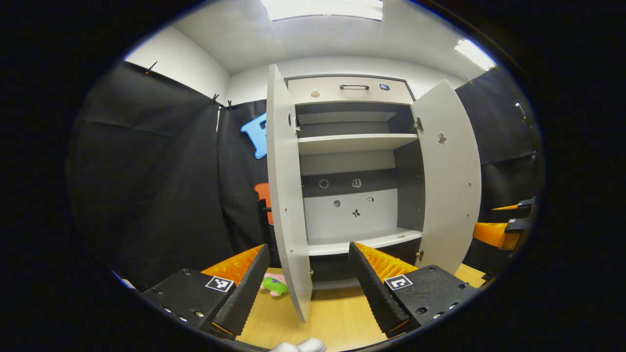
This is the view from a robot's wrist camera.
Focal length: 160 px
(1) Report the depth value at the point at x=242, y=235. Answer in a sentence.
Solution: It's about 899 millimeters away.
(2) Report the depth value at the point at x=201, y=99. Answer in a sentence.
Solution: It's about 728 millimeters away.
(3) Report the depth value at the point at x=276, y=158. Answer in a sentence.
Solution: It's about 251 millimeters away.
(4) Report the depth value at the point at x=256, y=237. Answer in a sentence.
Solution: It's about 909 millimeters away.
(5) Report the depth value at the point at x=235, y=262. Answer in a sentence.
Solution: It's about 101 millimeters away.
(6) Report the depth value at the point at x=299, y=196. Answer in a sentence.
Solution: It's about 443 millimeters away.
